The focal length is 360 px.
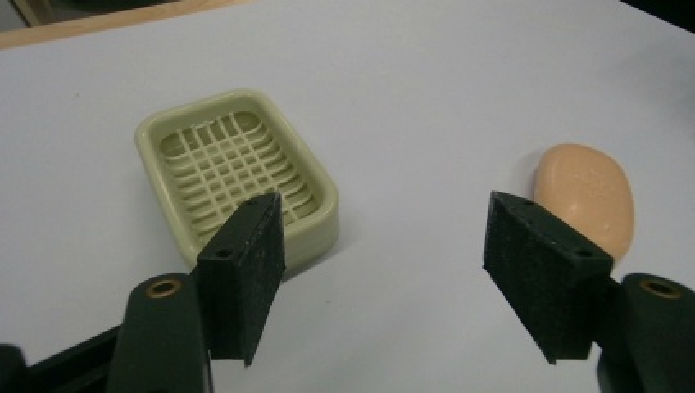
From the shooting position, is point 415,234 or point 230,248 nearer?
point 230,248

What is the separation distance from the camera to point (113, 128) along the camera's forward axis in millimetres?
255

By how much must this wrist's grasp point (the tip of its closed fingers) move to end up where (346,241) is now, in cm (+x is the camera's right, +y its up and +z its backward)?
(-1.0, -1.9, -9.8)

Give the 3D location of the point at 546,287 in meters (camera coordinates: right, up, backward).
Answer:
(0.042, -0.019, -0.076)

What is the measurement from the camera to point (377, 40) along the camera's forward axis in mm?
352

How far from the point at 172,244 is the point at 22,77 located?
0.217 m

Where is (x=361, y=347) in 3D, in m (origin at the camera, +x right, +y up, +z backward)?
(0.007, -0.074, -0.175)

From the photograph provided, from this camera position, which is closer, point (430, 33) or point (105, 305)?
point (105, 305)

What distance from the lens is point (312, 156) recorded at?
0.681 feet

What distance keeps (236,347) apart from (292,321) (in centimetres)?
11.4

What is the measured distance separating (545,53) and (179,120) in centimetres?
34.8

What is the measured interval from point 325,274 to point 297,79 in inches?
7.15

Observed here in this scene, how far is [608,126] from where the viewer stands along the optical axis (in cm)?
29.2

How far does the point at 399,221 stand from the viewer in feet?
0.727

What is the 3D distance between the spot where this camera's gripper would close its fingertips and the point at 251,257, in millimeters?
49

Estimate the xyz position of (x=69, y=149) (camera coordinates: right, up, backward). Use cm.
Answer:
(-18.9, 3.2, -24.0)

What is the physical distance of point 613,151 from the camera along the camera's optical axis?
27.4 centimetres

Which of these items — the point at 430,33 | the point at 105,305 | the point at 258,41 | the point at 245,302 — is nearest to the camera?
the point at 245,302

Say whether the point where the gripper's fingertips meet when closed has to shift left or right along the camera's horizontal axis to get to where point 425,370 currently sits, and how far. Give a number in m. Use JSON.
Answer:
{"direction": "right", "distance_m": 0.028}

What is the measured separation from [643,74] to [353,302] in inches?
14.62

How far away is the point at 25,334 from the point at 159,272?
2.43 inches

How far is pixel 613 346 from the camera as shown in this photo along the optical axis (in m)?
0.063

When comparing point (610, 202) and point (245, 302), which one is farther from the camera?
point (610, 202)

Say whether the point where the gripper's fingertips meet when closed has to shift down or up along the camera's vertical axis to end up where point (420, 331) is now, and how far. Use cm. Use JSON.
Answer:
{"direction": "down", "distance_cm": 6.1}

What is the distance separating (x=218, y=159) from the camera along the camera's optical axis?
0.225 m

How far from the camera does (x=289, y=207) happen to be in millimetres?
204

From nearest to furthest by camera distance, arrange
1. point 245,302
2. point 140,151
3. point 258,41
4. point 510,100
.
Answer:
point 245,302 < point 140,151 < point 510,100 < point 258,41
